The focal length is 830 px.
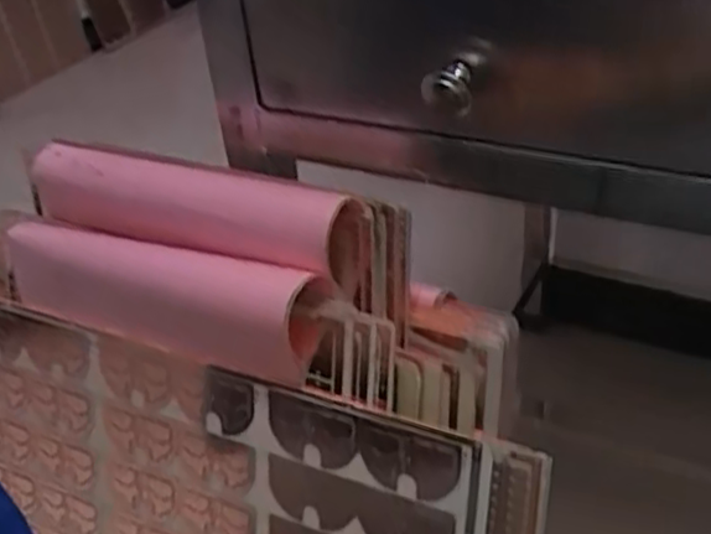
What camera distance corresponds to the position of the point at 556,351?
3.600 feet

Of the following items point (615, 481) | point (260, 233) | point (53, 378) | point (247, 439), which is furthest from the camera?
point (615, 481)

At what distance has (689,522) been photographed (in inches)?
34.34

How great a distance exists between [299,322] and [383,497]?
10.8 cm

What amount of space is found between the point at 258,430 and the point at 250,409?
0.014 metres

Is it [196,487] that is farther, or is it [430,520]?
[196,487]

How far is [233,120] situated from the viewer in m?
0.494

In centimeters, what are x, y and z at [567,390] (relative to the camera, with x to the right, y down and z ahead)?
(25.2, 14.7, 98.3)

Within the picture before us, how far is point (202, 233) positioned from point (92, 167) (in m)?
0.087

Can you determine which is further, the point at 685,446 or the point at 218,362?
the point at 685,446

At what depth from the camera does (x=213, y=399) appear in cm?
49.5

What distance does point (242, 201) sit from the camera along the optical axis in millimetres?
447

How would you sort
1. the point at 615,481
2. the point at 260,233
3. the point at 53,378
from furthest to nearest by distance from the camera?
the point at 615,481, the point at 53,378, the point at 260,233

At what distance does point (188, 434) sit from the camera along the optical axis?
1.691ft

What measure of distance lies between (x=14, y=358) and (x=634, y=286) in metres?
0.829

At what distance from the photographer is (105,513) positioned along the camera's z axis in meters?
0.572

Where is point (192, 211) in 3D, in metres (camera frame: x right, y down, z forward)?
(-0.090, -0.031, 0.461)

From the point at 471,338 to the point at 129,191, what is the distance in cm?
21.4

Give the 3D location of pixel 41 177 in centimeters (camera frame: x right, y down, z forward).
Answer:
(-19.3, -5.5, 51.3)

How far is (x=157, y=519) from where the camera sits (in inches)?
21.64

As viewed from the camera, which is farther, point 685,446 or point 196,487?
point 685,446

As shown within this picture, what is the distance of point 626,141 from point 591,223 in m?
0.635

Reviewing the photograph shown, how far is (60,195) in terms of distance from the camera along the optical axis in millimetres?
505
